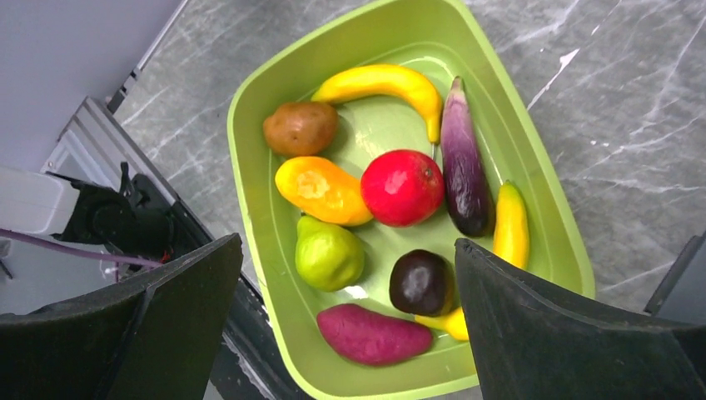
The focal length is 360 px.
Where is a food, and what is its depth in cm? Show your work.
Position in the image: (378, 339)
Edges: (317, 321), (421, 353)
Size in the image = √((421 − 317)² + (353 − 321)²) = 109 px
Physical size ≈ 10.6 cm
Distance = focal length × physical size / size in the image = 360 × 10.6 / 109 = 35.0 cm
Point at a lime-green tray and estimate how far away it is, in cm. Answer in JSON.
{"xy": [420, 33], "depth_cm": 39.1}
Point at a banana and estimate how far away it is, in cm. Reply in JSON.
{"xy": [510, 237], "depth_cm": 32.7}
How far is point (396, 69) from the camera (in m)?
0.387
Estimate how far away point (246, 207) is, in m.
0.376
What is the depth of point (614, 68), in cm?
35.2
